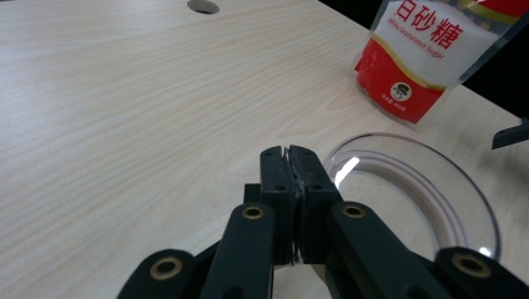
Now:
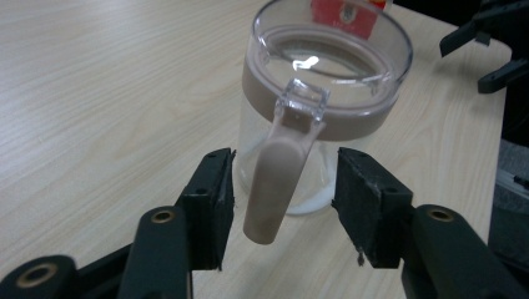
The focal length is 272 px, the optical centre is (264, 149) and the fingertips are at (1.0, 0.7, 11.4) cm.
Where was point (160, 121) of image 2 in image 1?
[195, 208]
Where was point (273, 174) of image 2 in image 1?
out of view
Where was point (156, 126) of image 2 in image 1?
[191, 215]
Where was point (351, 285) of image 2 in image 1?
out of view
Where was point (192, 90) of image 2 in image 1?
[231, 168]
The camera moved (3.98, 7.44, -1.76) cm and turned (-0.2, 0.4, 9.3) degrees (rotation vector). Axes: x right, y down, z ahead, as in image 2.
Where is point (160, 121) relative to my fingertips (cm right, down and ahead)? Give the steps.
Same point in image 1: (195, 208)
Lens distortion: small
With the camera's turn undone = (195, 208) rotated by (0.2, -0.4, -9.3) degrees = (203, 218)
Disparity in y = 218 - 121 = 97 px
Pixels from centre = 218 - 149 = 69 px
Depth = (focal length * move down - pixels from centre * move ahead) / disparity = (272 * 7.44 - 69 * (-1.76)) / 97 = (2023.68 - (-121.44)) / 97 = 2145.12 / 97 = 22.1 cm
Right of the camera = (x - centre x) * depth / focal length = (160 - 264) * 22.1 / 272 = -8.5 cm
Down from the camera = (y - centre y) * depth / focal length = (121 - 149) * 22.1 / 272 = -2.3 cm
Offset = (right, down, depth) - fingertips = (-8.5, -2.3, 22.1) - (1.0, 0.7, 11.4) = (-9.5, -3.0, 10.7) cm
Is that point where the fingertips would close? no
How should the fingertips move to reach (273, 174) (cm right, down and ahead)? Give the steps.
Same point in image 1: out of view, so can't triangulate
Depth by eye ≈ 8.4 cm
Right of the camera = (x - centre x) * depth / focal length = (273 - 264) * 8.4 / 272 = 0.3 cm
Down from the camera = (y - centre y) * depth / focal length = (174 - 149) * 8.4 / 272 = 0.8 cm
Offset = (right, down, depth) - fingertips = (0.3, 0.8, 8.4) - (1.0, 0.7, 11.4) = (-0.7, 0.1, -3.0) cm
Is that point where the fingertips would close? maybe
